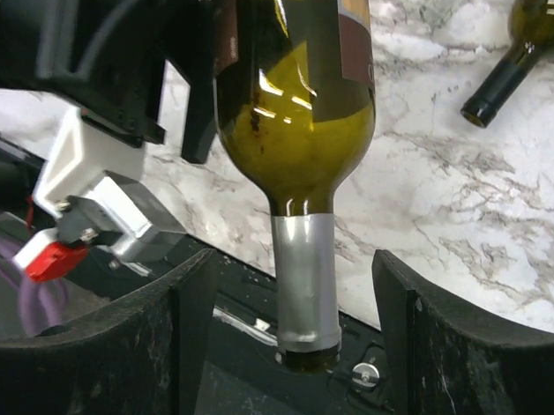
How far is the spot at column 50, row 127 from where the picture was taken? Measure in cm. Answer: roughly 53.9 cm
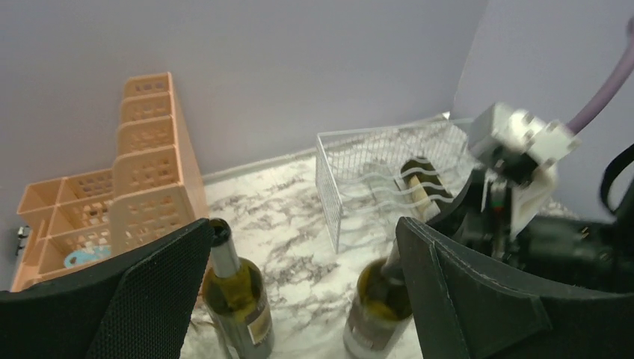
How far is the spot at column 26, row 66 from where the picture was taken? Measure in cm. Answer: roughly 52.1 cm
